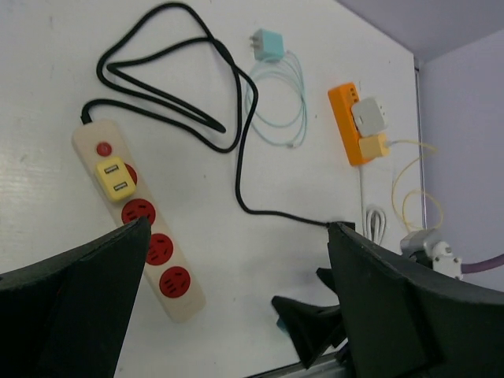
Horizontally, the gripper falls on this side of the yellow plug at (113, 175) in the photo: right
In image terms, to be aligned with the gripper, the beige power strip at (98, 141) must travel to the right.
